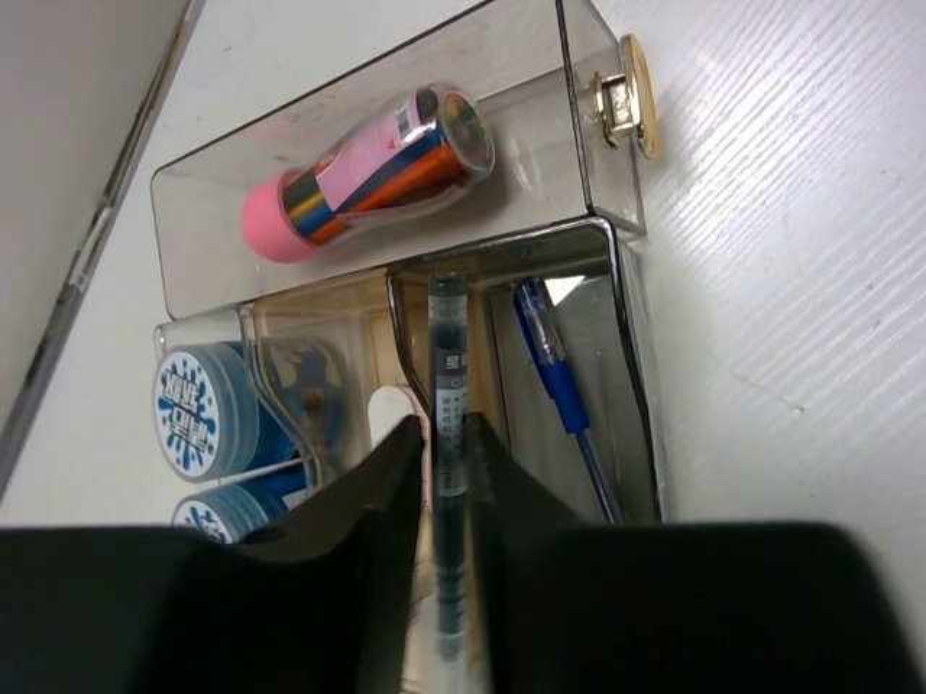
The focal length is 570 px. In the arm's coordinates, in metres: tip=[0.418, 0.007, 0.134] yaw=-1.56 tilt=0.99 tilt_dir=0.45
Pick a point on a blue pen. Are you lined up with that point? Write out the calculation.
Blue pen: at (557, 376)
Going straight down, the gripper lands at: (586, 394)
Offset right in the image ~ -0.009 m
Offset up in the image ~ 0.007 m
Image right, in the arm's axes = (cos(yaw), sin(yaw)) = (cos(-1.56), sin(-1.56)) = (0.011, -1.000)
Image up, in the arm's axes = (-sin(yaw), cos(yaw)) = (1.000, 0.011)
Move = offset right * image right + offset up * image up = -0.009 * (0.011, -1.000) + 0.007 * (1.000, 0.011) = (0.007, 0.009) m
Goal = tip + move = (0.418, 0.007) + (0.007, 0.009) = (0.425, 0.016) m
Length of the move = sqrt(0.007**2 + 0.009**2) = 0.011 m
Lined up (within 0.02 m)? 0.011 < 0.02, so yes
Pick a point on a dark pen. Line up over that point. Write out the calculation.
Dark pen: at (447, 362)
Going straight down, the gripper lands at: (586, 394)
Offset right in the image ~ 0.009 m, ignoring height (the point only appears left of the landing spot because of the viewpoint)
Offset up in the image ~ 0.017 m
Image right, in the arm's axes = (cos(yaw), sin(yaw)) = (cos(-1.56), sin(-1.56)) = (0.011, -1.000)
Image up, in the arm's axes = (-sin(yaw), cos(yaw)) = (1.000, 0.011)
Move = offset right * image right + offset up * image up = 0.009 * (0.011, -1.000) + 0.017 * (1.000, 0.011) = (0.017, -0.009) m
Goal = tip + move = (0.418, 0.007) + (0.017, -0.009) = (0.435, -0.002) m
Length of the move = sqrt(0.017**2 + (-0.009)**2) = 0.019 m
Already lined up (within 0.02 m)? 0.019 < 0.02, so yes
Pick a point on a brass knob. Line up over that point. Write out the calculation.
Brass knob: at (633, 96)
Going straight down, the gripper lands at: (586, 394)
Offset right in the image ~ 0.031 m
Offset up in the image ~ 0.100 m
Image right, in the arm's axes = (cos(yaw), sin(yaw)) = (cos(-1.56), sin(-1.56)) = (0.011, -1.000)
Image up, in the arm's axes = (-sin(yaw), cos(yaw)) = (1.000, 0.011)
Move = offset right * image right + offset up * image up = 0.031 * (0.011, -1.000) + 0.100 * (1.000, 0.011) = (0.100, -0.030) m
Goal = tip + move = (0.418, 0.007) + (0.100, -0.030) = (0.518, -0.023) m
Length of the move = sqrt(0.100**2 + (-0.030)**2) = 0.104 m
Already lined up (within 0.02 m)? 0.104 >= 0.02, so no
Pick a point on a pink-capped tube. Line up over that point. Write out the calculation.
Pink-capped tube: at (369, 171)
Going straight down, the gripper lands at: (586, 394)
Offset right in the image ~ -0.074 m
Offset up in the image ~ 0.092 m
Image right, in the arm's axes = (cos(yaw), sin(yaw)) = (cos(-1.56), sin(-1.56)) = (0.011, -1.000)
Image up, in the arm's axes = (-sin(yaw), cos(yaw)) = (1.000, 0.011)
Move = offset right * image right + offset up * image up = -0.074 * (0.011, -1.000) + 0.092 * (1.000, 0.011) = (0.091, 0.075) m
Goal = tip + move = (0.418, 0.007) + (0.091, 0.075) = (0.509, 0.082) m
Length of the move = sqrt(0.091**2 + 0.075**2) = 0.118 m
Already lined up (within 0.02 m)? 0.118 >= 0.02, so no
